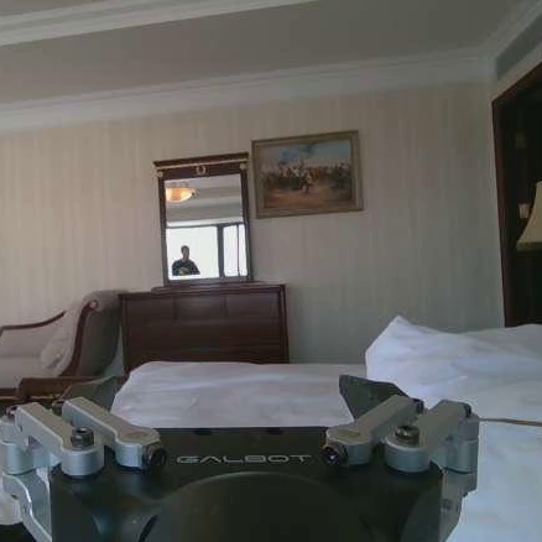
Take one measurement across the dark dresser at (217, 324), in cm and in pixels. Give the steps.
Actual size ≈ 111.6 cm
Edges: (123, 330), (285, 321)
Size in pixels = √((285 − 123)² + (330 − 321)²) = 162 px
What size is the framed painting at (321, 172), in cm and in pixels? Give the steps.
Actual size ≈ 79.5 cm
Edges: (253, 178), (361, 170)
Size in pixels = √((361 − 253)² + (178 − 170)²) = 108 px
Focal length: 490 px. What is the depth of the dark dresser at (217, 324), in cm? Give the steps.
Depth = focal length × actual size / size in pixels = 490 × 111.6 / 162 = 337.6 cm
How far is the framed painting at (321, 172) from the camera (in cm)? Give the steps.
Depth = focal length × actual size / size in pixels = 490 × 79.5 / 108 = 360.7 cm
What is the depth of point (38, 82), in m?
3.605
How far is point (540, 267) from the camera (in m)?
3.266
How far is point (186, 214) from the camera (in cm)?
377.7
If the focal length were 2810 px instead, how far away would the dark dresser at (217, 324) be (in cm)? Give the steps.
Depth = focal length × actual size / size in pixels = 2810 × 111.6 / 162 = 1935.8 cm
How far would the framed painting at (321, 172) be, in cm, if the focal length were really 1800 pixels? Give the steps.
Depth = focal length × actual size / size in pixels = 1800 × 79.5 / 108 = 1325.0 cm
